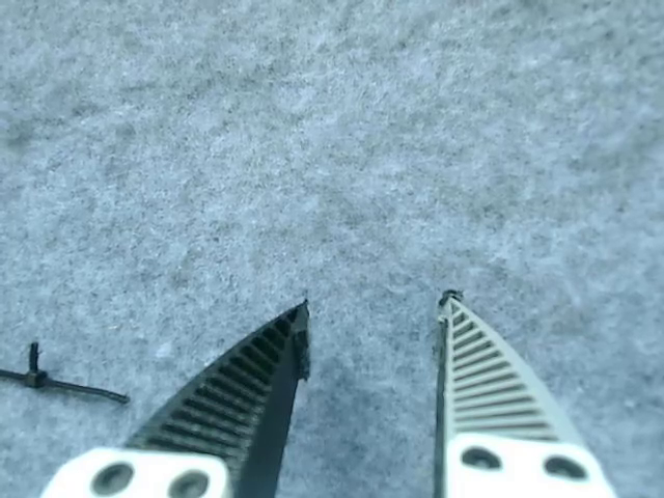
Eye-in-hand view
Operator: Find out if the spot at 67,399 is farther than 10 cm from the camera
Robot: yep
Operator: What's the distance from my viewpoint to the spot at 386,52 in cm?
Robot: 14.6 cm
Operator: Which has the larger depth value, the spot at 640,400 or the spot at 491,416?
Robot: the spot at 640,400
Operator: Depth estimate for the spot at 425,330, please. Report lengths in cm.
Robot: 12.8 cm
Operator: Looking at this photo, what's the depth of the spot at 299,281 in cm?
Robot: 13.8 cm
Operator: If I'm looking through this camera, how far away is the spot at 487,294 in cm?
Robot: 12.6 cm
